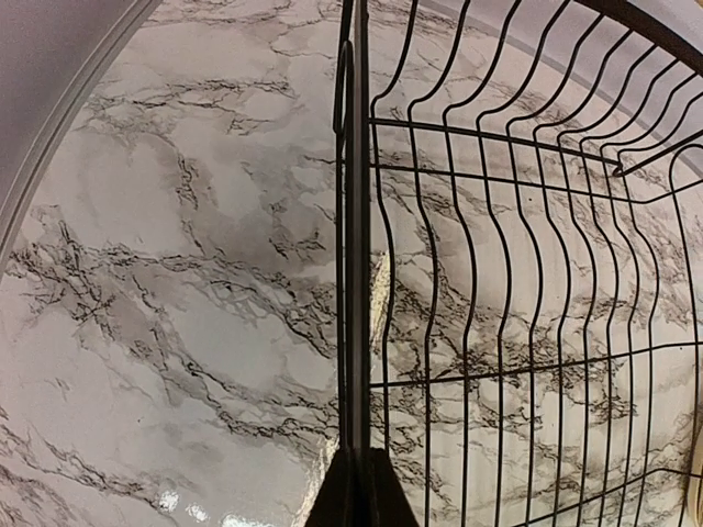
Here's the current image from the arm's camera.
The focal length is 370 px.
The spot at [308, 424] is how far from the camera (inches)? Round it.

That's 9 inches.

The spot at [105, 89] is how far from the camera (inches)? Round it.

That's 9 inches.

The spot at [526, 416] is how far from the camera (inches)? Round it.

That's 9 inches.

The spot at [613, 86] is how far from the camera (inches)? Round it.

That's 13 inches.

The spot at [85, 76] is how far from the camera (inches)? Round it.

That's 10 inches.

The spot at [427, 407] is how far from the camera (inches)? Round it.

That's 9 inches.

